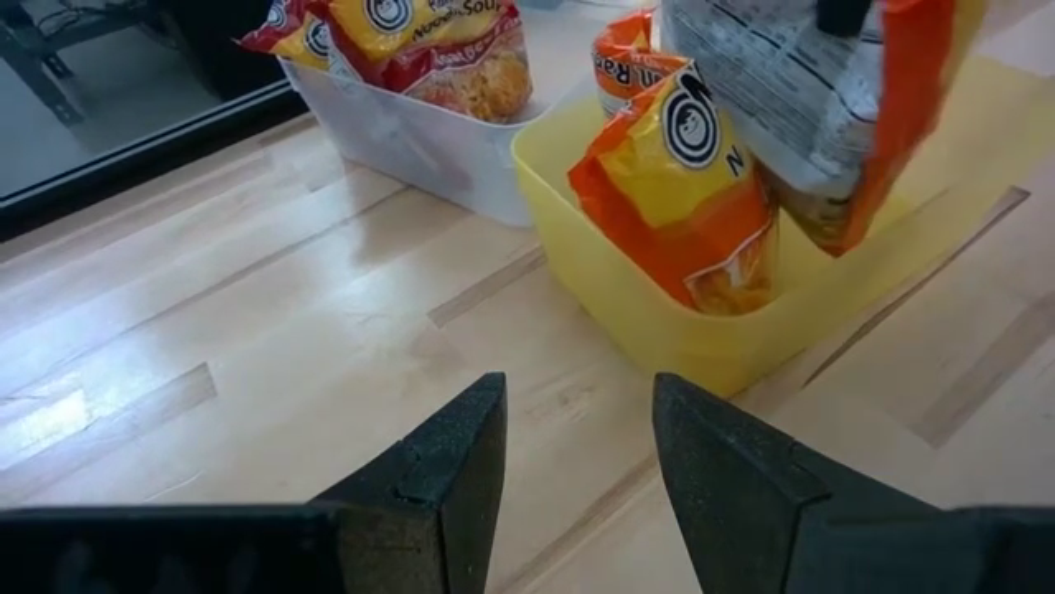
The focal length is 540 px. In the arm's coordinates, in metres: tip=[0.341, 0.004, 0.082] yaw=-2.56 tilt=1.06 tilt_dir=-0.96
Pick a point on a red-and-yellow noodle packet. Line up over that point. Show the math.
Red-and-yellow noodle packet: at (665, 180)
Going straight down, the gripper lands at: (578, 537)
Error right in the image ~ 0.030 m
Error up in the image ~ 0.077 m
Image right, in the arm's axes = (cos(yaw), sin(yaw)) = (cos(-2.56), sin(-2.56)) = (-0.836, -0.549)
Image up, in the arm's axes = (-sin(yaw), cos(yaw)) = (0.549, -0.836)
Move = error right * image right + error up * image up = 0.030 * (-0.836, -0.549) + 0.077 * (0.549, -0.836) = (0.017, -0.081) m
New position = tip + move = (0.341, 0.004) + (0.017, -0.081) = (0.358, -0.077) m
Distance to move = sqrt(0.017**2 + (-0.081)**2) = 0.083 m
Lined up already (within 0.02 m)? 0.083 >= 0.02, so no
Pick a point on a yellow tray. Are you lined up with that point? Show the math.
Yellow tray: at (998, 89)
Going straight down, the gripper lands at: (578, 537)
Error right in the image ~ 0.187 m
Error up in the image ~ 0.158 m
Image right, in the arm's axes = (cos(yaw), sin(yaw)) = (cos(-2.56), sin(-2.56)) = (-0.836, -0.549)
Image up, in the arm's axes = (-sin(yaw), cos(yaw)) = (0.549, -0.836)
Move = error right * image right + error up * image up = 0.187 * (-0.836, -0.549) + 0.158 * (0.549, -0.836) = (-0.070, -0.235) m
New position = tip + move = (0.341, 0.004) + (-0.070, -0.235) = (0.271, -0.231) m
Distance to move = sqrt((-0.070)**2 + (-0.235)**2) = 0.245 m
Lined up (within 0.02 m)? 0.245 >= 0.02, so no
